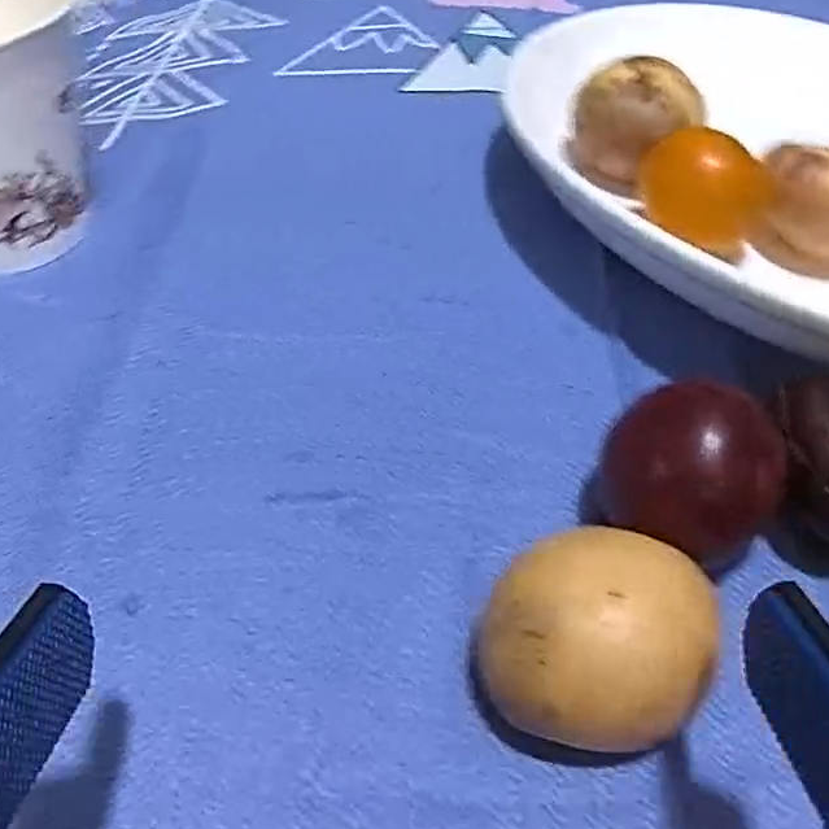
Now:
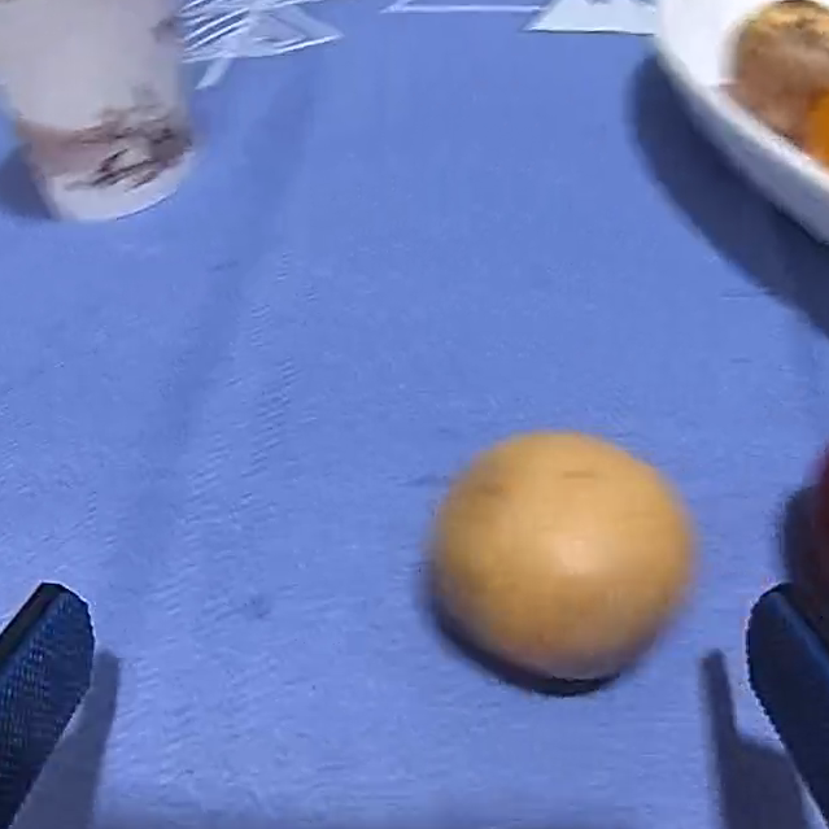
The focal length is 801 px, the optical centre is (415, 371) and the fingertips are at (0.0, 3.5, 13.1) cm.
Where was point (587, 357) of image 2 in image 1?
[425, 389]
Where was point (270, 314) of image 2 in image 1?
[150, 357]
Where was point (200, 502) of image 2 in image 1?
[83, 518]
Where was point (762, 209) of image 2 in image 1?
[597, 251]
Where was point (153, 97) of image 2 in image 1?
[51, 164]
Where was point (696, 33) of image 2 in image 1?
[545, 91]
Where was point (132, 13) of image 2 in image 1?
[37, 83]
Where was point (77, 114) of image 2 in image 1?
out of view
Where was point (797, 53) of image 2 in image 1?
[631, 107]
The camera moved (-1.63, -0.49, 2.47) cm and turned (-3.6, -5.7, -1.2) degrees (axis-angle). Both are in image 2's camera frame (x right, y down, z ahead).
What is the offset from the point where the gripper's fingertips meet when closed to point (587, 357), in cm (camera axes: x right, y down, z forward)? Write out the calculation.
Same point in image 1: (425, 389)
Lens distortion: small
With the camera's turn undone = (425, 389) rotated by (3.6, 5.7, 1.2) degrees = (505, 340)
Parallax in x = 505 - 587 = -82 px
Pixels from centre = 505 - 415 = 90 px
Depth = (focal length * move right - pixels from centre * move ahead) / parallax = (801 * (-1.63) - 90 * 2.47) / (-82) = (-1305.63 - 222.3) / (-82) = -1527.93 / (-82) = 18.6 cm
Right of the camera = (x - centre x) * depth / focal length = (587 - 415) * 18.6 / 801 = 4.0 cm
Down from the camera = (y - centre y) * depth / focal length = (357 - 371) * 18.6 / 801 = -0.3 cm
From the fingertips = (right, down, depth) - fingertips = (4.0, -0.3, 18.6) - (0.0, 3.5, 13.1) = (4.0, -3.8, 5.5) cm
Between the fingers? no
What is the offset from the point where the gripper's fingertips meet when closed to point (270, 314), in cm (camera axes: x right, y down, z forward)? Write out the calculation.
Same point in image 1: (150, 357)
Lens distortion: too large to triangulate
Estimated depth: about 19.4 cm
Right of the camera = (x - centre x) * depth / focal length = (270 - 415) * 19.4 / 801 = -3.5 cm
Down from the camera = (y - centre y) * depth / focal length = (314 - 371) * 19.4 / 801 = -1.4 cm
From the fingertips = (right, down, depth) - fingertips = (-3.5, -1.4, 19.4) - (0.0, 3.5, 13.1) = (-3.5, -4.9, 6.3) cm
Between the fingers? no
